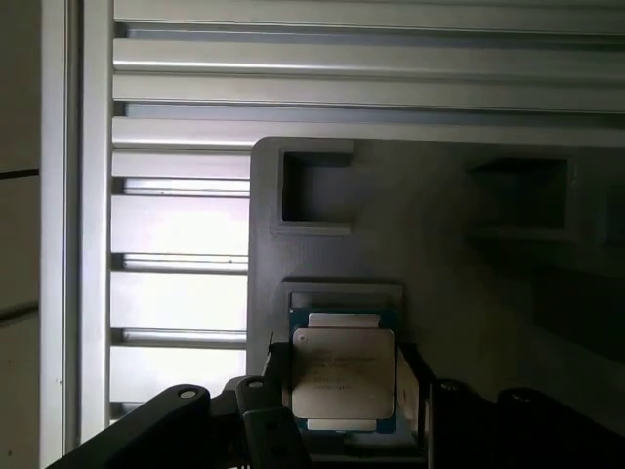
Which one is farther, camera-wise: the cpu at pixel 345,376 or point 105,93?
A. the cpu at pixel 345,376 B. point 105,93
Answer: B.
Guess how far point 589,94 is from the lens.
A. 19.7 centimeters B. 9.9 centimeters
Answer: A.
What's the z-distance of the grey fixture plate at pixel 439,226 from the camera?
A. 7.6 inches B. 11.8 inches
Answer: A.
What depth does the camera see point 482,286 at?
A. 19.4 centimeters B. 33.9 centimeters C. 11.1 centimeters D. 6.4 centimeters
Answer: A.
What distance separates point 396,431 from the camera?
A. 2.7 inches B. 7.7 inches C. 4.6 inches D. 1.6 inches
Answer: B.
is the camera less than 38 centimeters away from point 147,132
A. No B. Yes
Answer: B.
